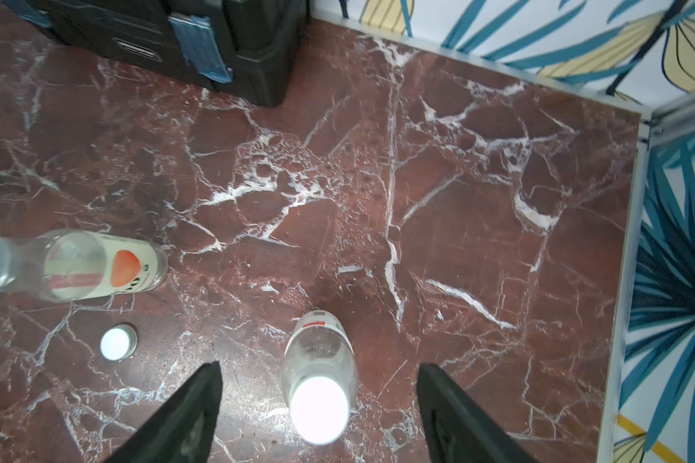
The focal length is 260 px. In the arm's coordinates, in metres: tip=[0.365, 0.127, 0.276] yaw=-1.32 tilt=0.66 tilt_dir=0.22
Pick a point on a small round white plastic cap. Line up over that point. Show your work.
Small round white plastic cap: at (319, 404)
Going straight down, the gripper lands at: (313, 312)
Gap right in the picture ≈ 0.002 m
Gap up in the picture ≈ -0.039 m
Picture right, in the arm's axes = (cos(yaw), sin(yaw)) = (cos(-1.32), sin(-1.32)) = (0.248, -0.969)
Picture up, in the arm's axes = (-sin(yaw), cos(yaw)) = (0.969, 0.248)
Move = gap right * picture right + gap up * picture up = 0.002 * (0.248, -0.969) + (-0.039) * (0.969, 0.248) = (-0.037, -0.012) m
Goal = tip + move = (0.365, 0.127) + (-0.037, -0.012) = (0.328, 0.115) m
Distance to move = sqrt((-0.037)^2 + (-0.012)^2) = 0.039 m
Lined up already (within 0.02 m)? 0.039 >= 0.02, so no
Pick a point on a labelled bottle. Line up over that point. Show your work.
Labelled bottle: at (68, 265)
Going straight down, the gripper lands at: (313, 312)
Gap right in the picture ≈ -0.216 m
Gap up in the picture ≈ 0.045 m
Picture right, in the arm's axes = (cos(yaw), sin(yaw)) = (cos(-1.32), sin(-1.32)) = (0.248, -0.969)
Picture up, in the arm's axes = (-sin(yaw), cos(yaw)) = (0.969, 0.248)
Move = gap right * picture right + gap up * picture up = -0.216 * (0.248, -0.969) + 0.045 * (0.969, 0.248) = (-0.010, 0.220) m
Goal = tip + move = (0.365, 0.127) + (-0.010, 0.220) = (0.355, 0.347) m
Distance to move = sqrt((-0.010)^2 + 0.220^2) = 0.220 m
Lined up already (within 0.02 m)? 0.220 >= 0.02, so no
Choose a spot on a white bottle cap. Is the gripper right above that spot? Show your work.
White bottle cap: at (119, 338)
Going straight down, the gripper lands at: (313, 312)
Gap right in the picture ≈ -0.254 m
Gap up in the picture ≈ -0.035 m
Picture right, in the arm's axes = (cos(yaw), sin(yaw)) = (cos(-1.32), sin(-1.32)) = (0.248, -0.969)
Picture up, in the arm's axes = (-sin(yaw), cos(yaw)) = (0.969, 0.248)
Move = gap right * picture right + gap up * picture up = -0.254 * (0.248, -0.969) + (-0.035) * (0.969, 0.248) = (-0.097, 0.237) m
Goal = tip + move = (0.365, 0.127) + (-0.097, 0.237) = (0.268, 0.364) m
Distance to move = sqrt((-0.097)^2 + 0.237^2) = 0.256 m
Lined up (within 0.02 m)? 0.256 >= 0.02, so no
